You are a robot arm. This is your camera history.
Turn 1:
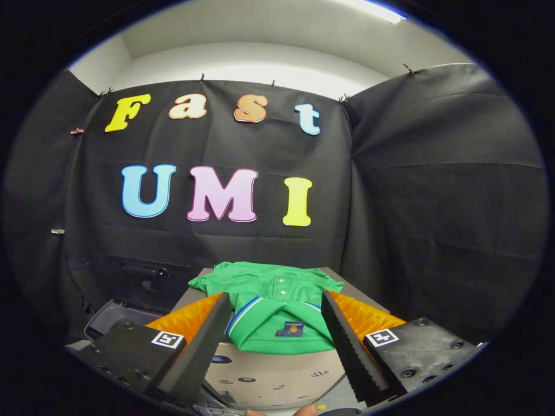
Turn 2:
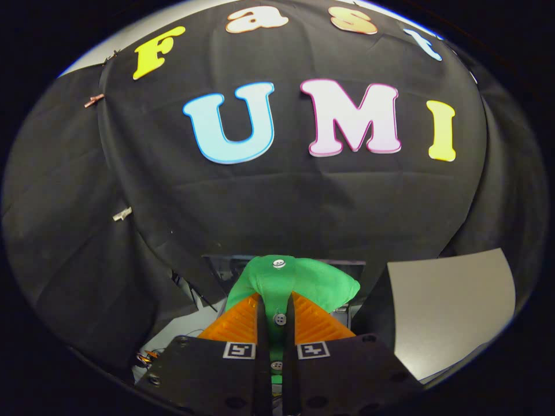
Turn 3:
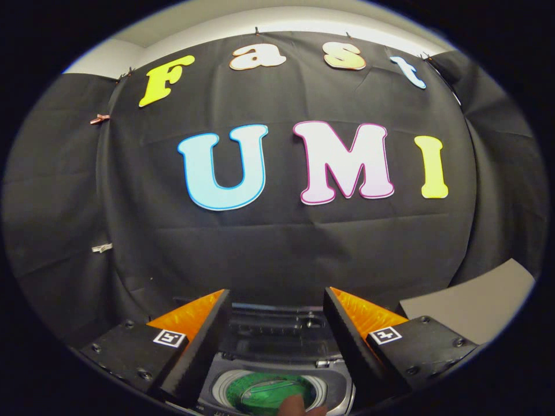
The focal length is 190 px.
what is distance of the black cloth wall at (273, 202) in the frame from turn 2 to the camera Approx. 0.730 metres.
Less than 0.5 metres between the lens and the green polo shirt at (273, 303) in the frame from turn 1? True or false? True.
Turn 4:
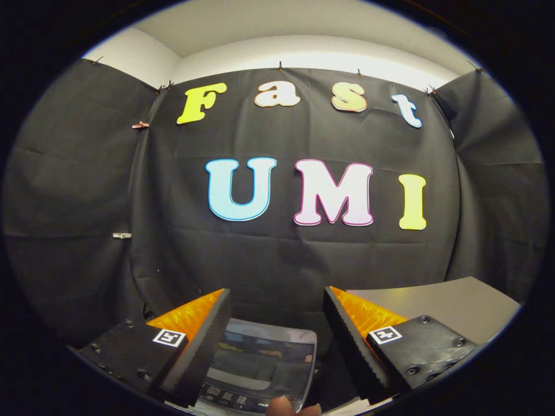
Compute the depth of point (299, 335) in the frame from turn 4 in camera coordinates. Approx. 0.378 metres.
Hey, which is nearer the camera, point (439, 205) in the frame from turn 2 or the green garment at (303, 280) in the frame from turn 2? The green garment at (303, 280) in the frame from turn 2.
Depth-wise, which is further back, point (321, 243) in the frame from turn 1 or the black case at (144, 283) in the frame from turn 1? Point (321, 243) in the frame from turn 1.
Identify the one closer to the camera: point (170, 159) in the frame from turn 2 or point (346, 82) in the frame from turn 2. Point (346, 82) in the frame from turn 2.
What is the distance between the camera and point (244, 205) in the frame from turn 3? Approx. 0.632 metres.
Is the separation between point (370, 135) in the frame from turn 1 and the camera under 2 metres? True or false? True.
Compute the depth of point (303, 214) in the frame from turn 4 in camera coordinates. Approx. 0.802 metres.
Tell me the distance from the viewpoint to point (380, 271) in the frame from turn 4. Approx. 0.747 metres.
